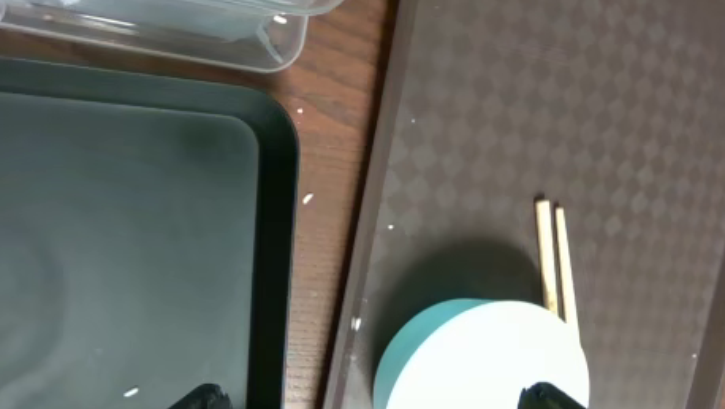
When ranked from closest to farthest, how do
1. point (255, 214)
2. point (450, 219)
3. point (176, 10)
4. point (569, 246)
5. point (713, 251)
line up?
1. point (176, 10)
2. point (255, 214)
3. point (450, 219)
4. point (569, 246)
5. point (713, 251)

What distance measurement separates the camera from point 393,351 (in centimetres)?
27.0

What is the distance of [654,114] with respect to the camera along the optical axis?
329 mm

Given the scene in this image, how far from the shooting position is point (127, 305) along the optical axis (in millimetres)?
234

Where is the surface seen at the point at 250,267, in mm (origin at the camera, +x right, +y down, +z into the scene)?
(-54, 31, 251)

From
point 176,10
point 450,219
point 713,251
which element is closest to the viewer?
point 176,10

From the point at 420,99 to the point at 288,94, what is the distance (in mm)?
69

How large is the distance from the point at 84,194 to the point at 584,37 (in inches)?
11.03

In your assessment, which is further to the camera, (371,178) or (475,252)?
(475,252)

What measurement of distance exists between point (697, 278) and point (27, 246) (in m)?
0.407

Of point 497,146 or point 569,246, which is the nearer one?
point 497,146

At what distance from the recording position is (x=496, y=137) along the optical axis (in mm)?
291

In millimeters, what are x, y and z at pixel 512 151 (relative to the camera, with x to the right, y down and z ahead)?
(86, -30, 295)

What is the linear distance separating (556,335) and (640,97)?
0.166 meters

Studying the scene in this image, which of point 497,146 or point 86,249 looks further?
point 497,146

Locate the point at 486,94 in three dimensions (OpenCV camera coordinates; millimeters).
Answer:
(69, -61, 286)

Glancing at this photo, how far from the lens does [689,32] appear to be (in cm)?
33.2

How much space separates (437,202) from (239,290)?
0.115 meters

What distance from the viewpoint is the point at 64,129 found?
0.219 meters

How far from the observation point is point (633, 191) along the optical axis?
1.081 ft

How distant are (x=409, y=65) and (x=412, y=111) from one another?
2.3 cm

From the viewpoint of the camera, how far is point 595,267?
325 millimetres

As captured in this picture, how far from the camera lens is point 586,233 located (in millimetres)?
320
